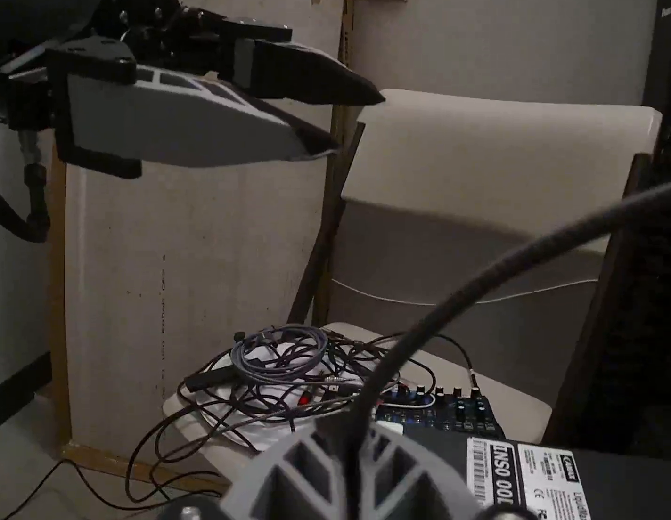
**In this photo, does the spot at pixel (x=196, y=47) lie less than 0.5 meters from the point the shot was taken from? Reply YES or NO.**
YES

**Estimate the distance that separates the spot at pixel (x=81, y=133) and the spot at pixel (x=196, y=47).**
0.107 meters

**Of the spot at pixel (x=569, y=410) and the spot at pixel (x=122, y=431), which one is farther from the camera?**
the spot at pixel (x=122, y=431)

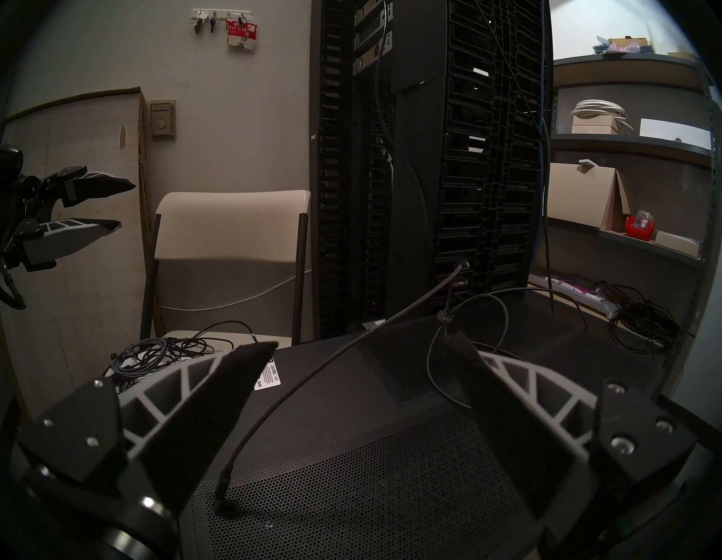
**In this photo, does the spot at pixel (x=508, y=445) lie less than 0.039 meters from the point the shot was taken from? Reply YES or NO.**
NO

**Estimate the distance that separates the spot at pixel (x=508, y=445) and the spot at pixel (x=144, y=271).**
1.040 meters

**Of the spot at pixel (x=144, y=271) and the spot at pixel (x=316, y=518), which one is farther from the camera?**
the spot at pixel (x=144, y=271)

